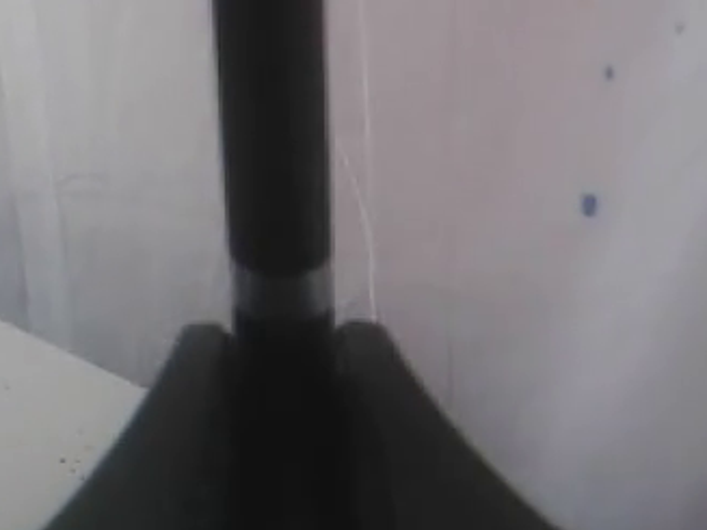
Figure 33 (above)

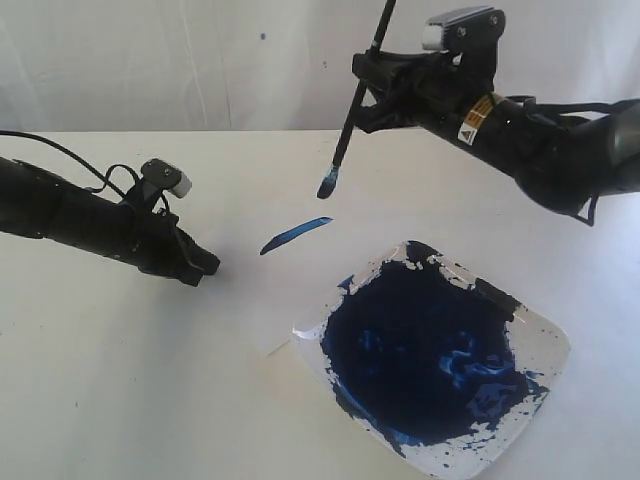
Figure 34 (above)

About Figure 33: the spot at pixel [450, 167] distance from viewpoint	55.5 cm
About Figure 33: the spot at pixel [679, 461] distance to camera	52.3 cm
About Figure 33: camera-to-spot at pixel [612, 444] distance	54.2 cm
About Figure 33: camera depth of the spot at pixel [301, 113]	9.0 cm
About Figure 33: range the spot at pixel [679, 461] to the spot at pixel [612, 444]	3.2 cm
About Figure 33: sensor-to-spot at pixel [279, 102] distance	8.9 cm
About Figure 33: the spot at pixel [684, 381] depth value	50.9 cm
